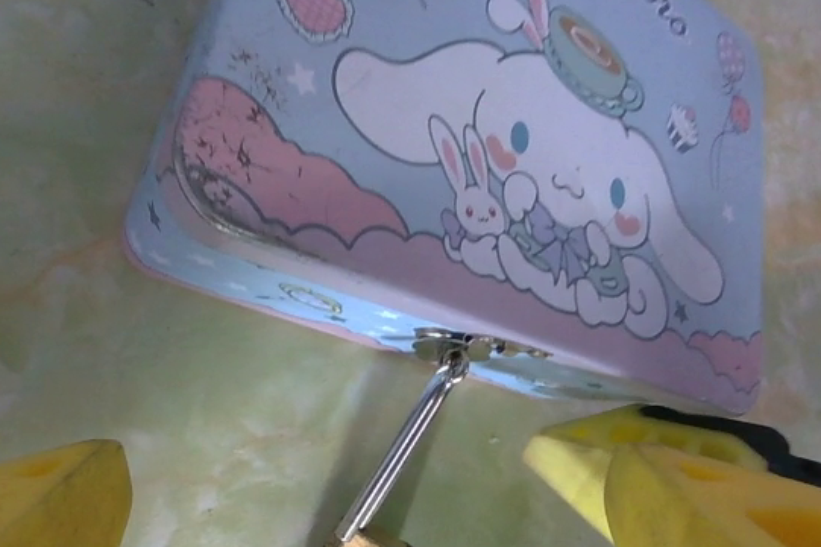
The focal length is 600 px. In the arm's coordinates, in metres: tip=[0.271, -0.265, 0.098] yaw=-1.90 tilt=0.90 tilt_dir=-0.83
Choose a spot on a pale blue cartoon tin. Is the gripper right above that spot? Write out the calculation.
Pale blue cartoon tin: at (459, 114)
Going straight down, the gripper lands at: (210, 417)
Offset right in the image ≈ 0.028 m
Offset up in the image ≈ 0.067 m
Image right, in the arm's axes = (cos(yaw), sin(yaw)) = (cos(-1.90), sin(-1.90)) = (-0.323, -0.946)
Image up, in the arm's axes = (-sin(yaw), cos(yaw)) = (0.946, -0.323)
Move = offset right × image right + offset up × image up = 0.028 × (-0.323, -0.946) + 0.067 × (0.946, -0.323) = (0.054, -0.048) m
Goal = tip + move = (0.271, -0.265) + (0.054, -0.048) = (0.325, -0.313) m
Distance to move = √(0.054² + (-0.048)²) = 0.072 m
Lined up (within 0.02 m)? 0.072 ≥ 0.02, so no
